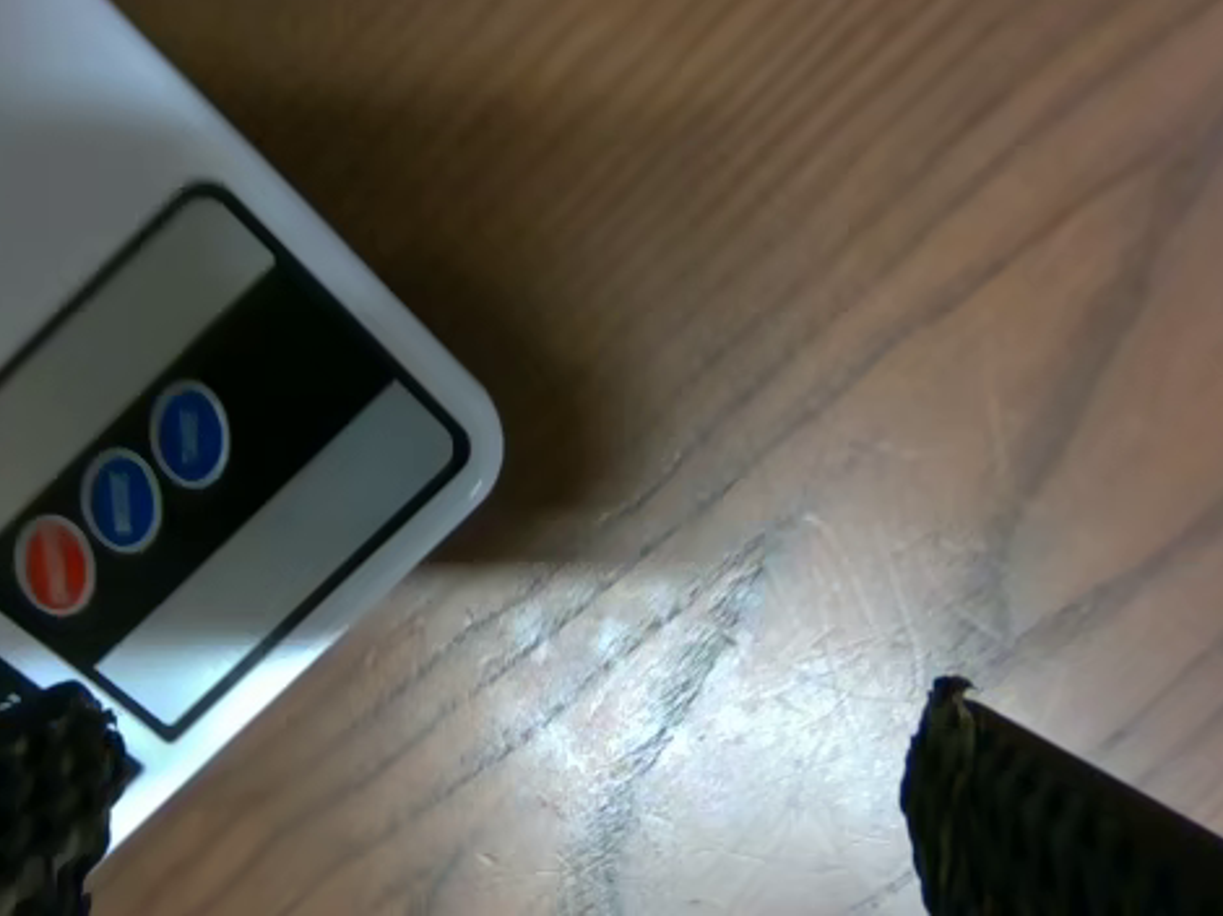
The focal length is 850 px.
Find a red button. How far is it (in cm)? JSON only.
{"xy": [55, 552], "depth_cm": 12.3}
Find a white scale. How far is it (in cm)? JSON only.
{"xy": [89, 435], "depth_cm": 12.0}
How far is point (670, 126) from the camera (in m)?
0.141
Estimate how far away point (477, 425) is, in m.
0.130
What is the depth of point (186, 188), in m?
0.115
